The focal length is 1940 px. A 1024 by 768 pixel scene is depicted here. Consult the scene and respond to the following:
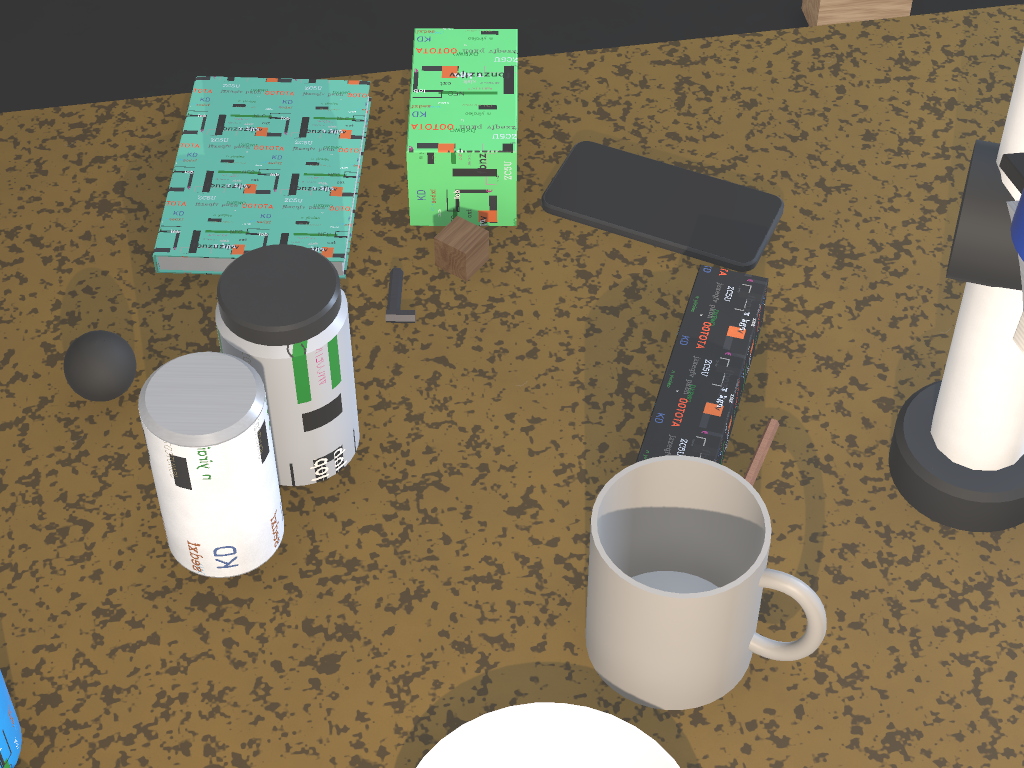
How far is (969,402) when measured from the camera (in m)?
1.054

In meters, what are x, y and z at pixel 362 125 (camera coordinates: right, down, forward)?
(-0.101, -0.175, 1.314)

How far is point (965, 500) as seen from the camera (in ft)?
3.544

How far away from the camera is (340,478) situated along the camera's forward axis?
3.707 ft

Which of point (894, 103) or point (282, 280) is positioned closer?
point (282, 280)

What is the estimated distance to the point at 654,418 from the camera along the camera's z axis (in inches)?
43.58

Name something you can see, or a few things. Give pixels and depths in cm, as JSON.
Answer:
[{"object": "hex key", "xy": [396, 300], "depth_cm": 121.6}, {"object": "box", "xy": [707, 367], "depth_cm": 113.3}]

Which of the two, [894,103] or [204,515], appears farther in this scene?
[894,103]

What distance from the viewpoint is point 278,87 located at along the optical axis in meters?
1.341

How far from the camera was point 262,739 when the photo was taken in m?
1.013

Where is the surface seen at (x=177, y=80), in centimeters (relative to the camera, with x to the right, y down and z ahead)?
(-48.2, -43.7, 279.5)

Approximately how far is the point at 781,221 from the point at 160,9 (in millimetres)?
1834

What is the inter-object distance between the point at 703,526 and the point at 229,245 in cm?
38.0

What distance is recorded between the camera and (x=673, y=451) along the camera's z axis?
109.1 centimetres

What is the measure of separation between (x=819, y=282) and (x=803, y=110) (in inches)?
6.62

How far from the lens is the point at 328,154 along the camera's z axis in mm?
1295

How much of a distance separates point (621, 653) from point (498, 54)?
1.512 feet

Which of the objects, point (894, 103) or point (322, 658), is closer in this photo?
point (322, 658)
